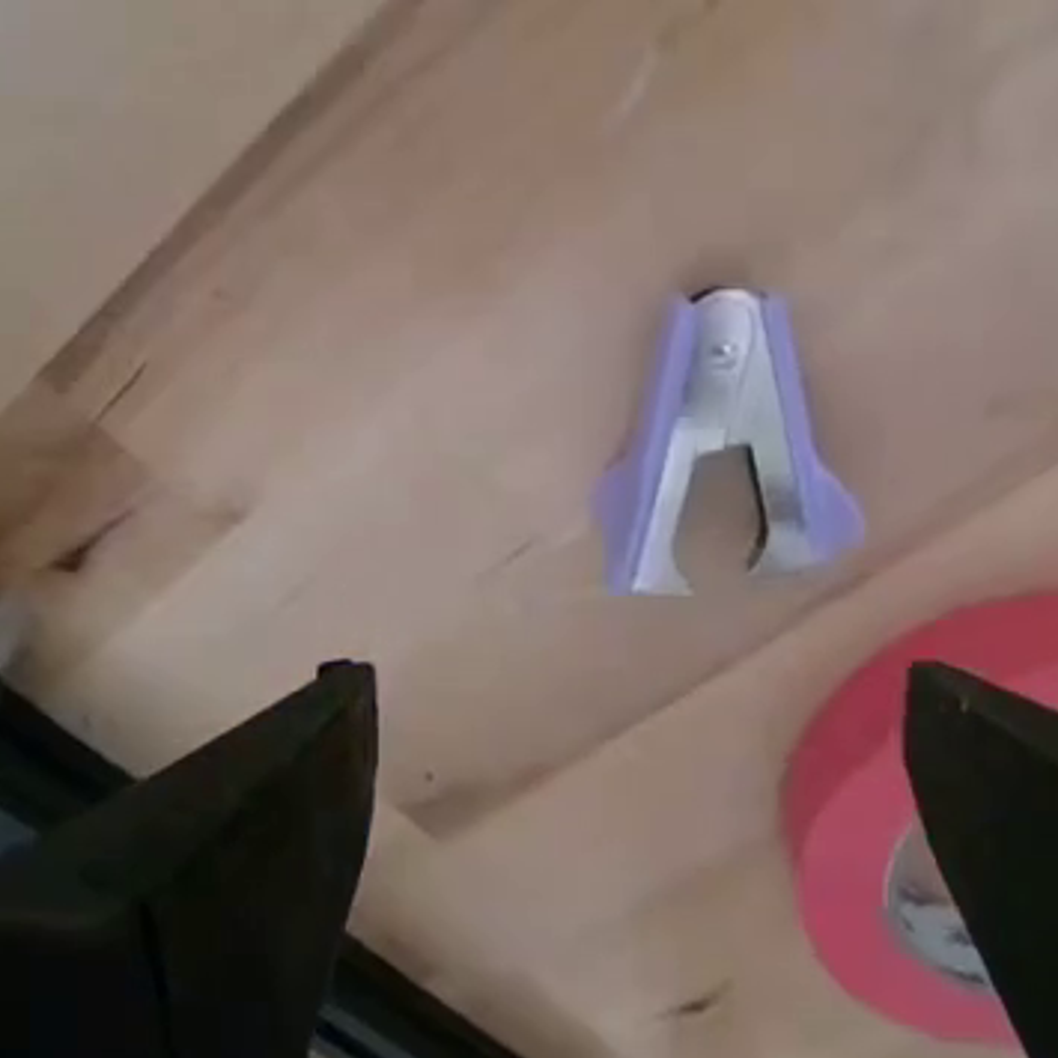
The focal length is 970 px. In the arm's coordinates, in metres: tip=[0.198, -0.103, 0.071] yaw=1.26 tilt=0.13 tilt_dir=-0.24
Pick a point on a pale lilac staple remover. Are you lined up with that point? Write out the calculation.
Pale lilac staple remover: at (722, 403)
Spot straight below the gripper: (611, 433)
Gap right in the picture ~ 0.020 m
Gap up in the picture ~ 0.010 m
Picture right, in the arm's axes = (cos(yaw), sin(yaw)) = (cos(1.26), sin(1.26)) = (0.306, 0.952)
Picture up, in the arm's axes = (-sin(yaw), cos(yaw)) = (-0.952, 0.306)
Move = gap right * picture right + gap up * picture up = 0.020 * (0.306, 0.952) + 0.010 * (-0.952, 0.306) = (-0.003, 0.022) m
Goal = tip + move = (0.198, -0.103) + (-0.003, 0.022) = (0.195, -0.081) m
Length of the move = sqrt((-0.003)**2 + 0.022**2) = 0.022 m
Lined up (within 0.02 m)? 0.022 >= 0.02, so no
